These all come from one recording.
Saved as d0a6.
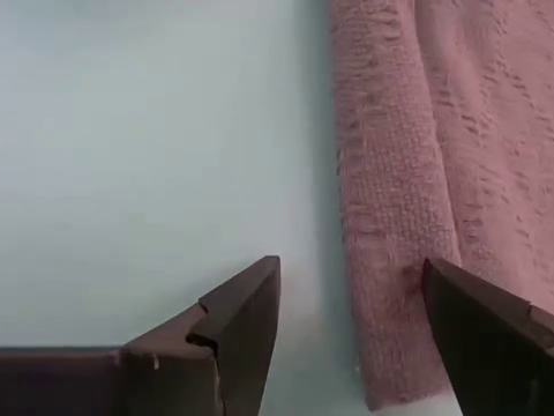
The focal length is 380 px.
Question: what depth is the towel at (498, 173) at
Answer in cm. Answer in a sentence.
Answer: The towel at (498, 173) appears at a camera distance of 13.9 cm.

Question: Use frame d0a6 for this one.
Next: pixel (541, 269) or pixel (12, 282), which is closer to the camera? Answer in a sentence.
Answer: Of pixel (541, 269) and pixel (12, 282), the camera is closer to pixel (12, 282).

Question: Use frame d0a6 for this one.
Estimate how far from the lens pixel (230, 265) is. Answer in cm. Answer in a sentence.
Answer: Pixel (230, 265) lies at roughly 12.1 cm from the camera.

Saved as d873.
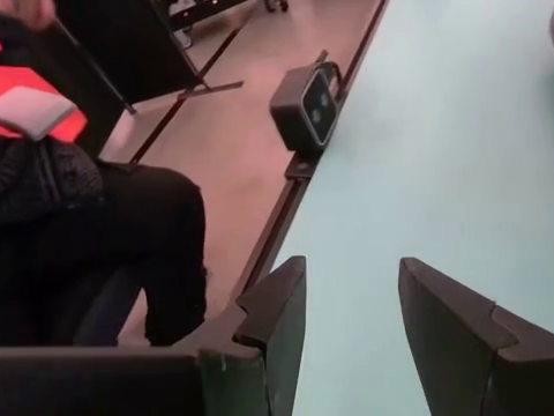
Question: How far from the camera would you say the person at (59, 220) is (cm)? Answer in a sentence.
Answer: The person at (59, 220) has a depth from the camera of 73.2 cm.

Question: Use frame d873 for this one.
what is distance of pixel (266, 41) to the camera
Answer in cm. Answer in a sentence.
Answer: In camera coordinates, pixel (266, 41) has a depth of 237.9 cm.

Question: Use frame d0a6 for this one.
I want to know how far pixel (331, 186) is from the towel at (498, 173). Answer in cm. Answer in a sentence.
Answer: The towel at (498, 173) lies at a distance from pixel (331, 186) of about 6.6 cm.

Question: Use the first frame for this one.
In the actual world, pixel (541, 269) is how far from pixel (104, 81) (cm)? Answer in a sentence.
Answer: The distance of pixel (541, 269) from pixel (104, 81) is about 17.3 cm.

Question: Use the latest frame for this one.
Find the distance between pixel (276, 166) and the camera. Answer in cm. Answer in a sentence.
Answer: Pixel (276, 166) appears at a camera distance of 152.5 cm.

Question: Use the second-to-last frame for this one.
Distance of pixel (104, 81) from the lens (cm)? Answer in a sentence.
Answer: Along the camera's viewing axis, pixel (104, 81) is 13.4 cm out.

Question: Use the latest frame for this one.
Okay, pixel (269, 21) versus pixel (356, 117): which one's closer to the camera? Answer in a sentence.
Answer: Between pixel (356, 117) and pixel (269, 21), the nearer to the camera turns out to be pixel (356, 117).

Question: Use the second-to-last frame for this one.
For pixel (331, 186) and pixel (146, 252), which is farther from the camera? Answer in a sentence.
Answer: For pixel (331, 186) versus pixel (146, 252), the deeper object is pixel (331, 186).

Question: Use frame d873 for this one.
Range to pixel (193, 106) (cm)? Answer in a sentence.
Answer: Pixel (193, 106) lies at roughly 212.4 cm from the camera.

